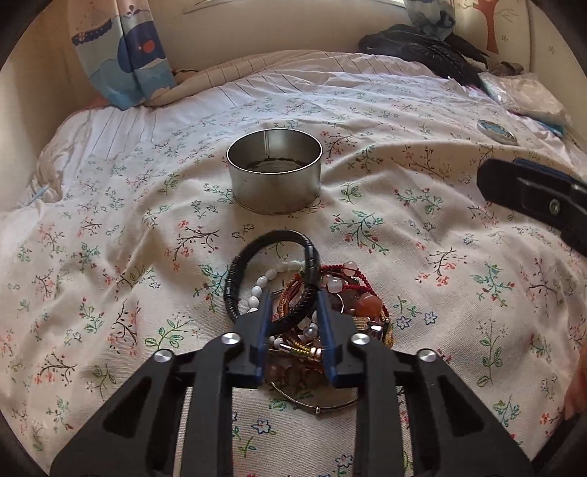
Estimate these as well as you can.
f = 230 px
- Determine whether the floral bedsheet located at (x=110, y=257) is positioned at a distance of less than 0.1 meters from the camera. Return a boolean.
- False
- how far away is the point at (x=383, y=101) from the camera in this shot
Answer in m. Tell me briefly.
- 0.367 meters or so.
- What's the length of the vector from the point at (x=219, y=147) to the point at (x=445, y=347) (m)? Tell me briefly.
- ~0.323 meters
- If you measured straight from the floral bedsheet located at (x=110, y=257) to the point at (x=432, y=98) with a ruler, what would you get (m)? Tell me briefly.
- Roughly 0.728 meters in a straight line.
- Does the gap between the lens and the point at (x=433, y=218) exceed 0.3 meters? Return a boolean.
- False
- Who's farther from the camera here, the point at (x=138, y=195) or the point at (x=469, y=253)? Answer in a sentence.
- The point at (x=138, y=195) is farther.
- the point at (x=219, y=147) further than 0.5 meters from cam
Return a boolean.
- False
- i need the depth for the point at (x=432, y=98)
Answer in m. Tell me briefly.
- Estimated at 0.413 meters.
